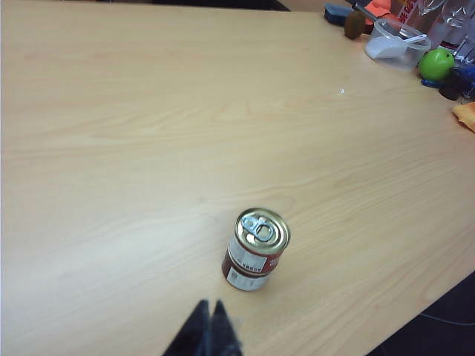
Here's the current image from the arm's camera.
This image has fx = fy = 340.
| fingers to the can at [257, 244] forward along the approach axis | 18.4 cm |
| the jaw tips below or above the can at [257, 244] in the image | below |
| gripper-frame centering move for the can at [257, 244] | 2.1 cm right / 13.0 cm down |
